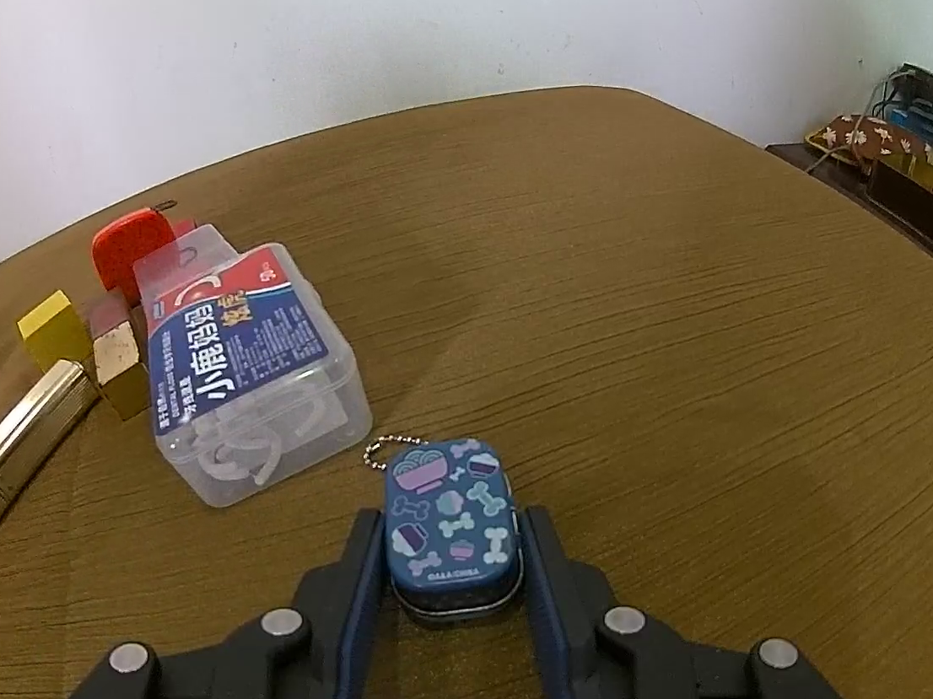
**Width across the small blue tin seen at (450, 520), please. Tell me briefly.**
Probably around 0.028 m.

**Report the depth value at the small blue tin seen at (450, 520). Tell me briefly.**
Somewhere near 0.112 m.

